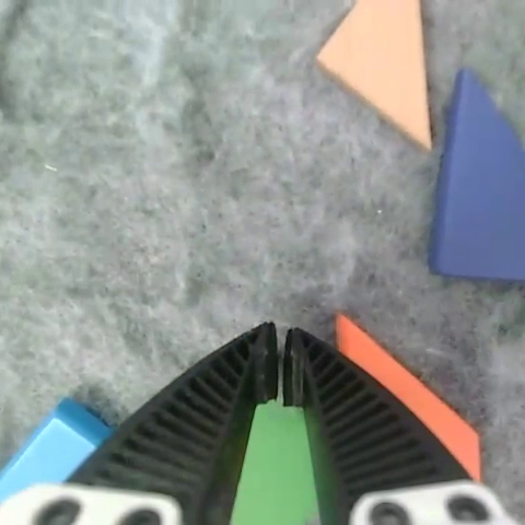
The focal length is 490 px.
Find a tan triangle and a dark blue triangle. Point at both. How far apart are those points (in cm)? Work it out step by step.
Tan triangle: pixel (382, 60), depth ≈ 11.3 cm
Dark blue triangle: pixel (500, 202), depth ≈ 11.9 cm
Gap across the image ≈ 4.3 cm
Depth gap = 11.9 − 11.3 = 0.6 cm
Straight-line distance = √(gap across the image² + depth gap²) = √(4.3² + 0.6²) = 4.3 cm
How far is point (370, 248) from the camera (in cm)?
12.7
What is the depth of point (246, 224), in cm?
12.6
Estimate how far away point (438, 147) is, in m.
0.123
